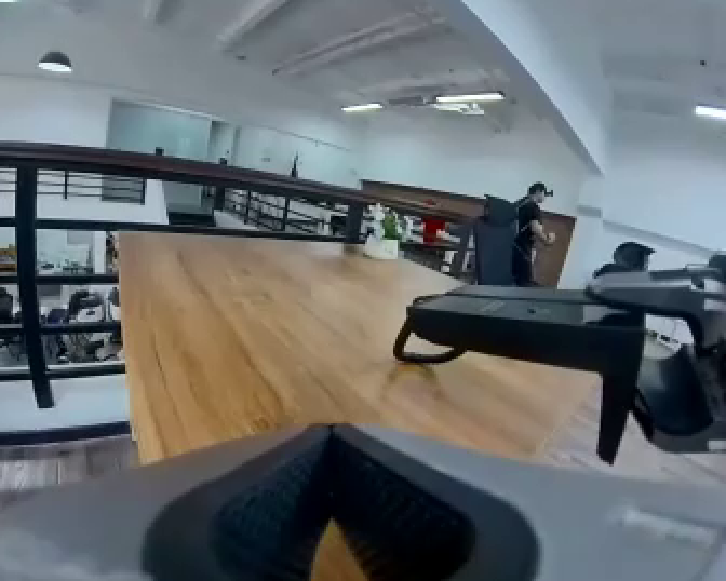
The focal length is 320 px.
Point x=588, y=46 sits 259.7 centimetres from the camera.
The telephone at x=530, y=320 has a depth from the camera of 24.9 centimetres.
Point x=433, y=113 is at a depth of 543.6 centimetres.
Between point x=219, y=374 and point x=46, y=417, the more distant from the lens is point x=46, y=417.
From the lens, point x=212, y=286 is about 55.7 centimetres away.
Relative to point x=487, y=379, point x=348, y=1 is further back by 277.4 centimetres.
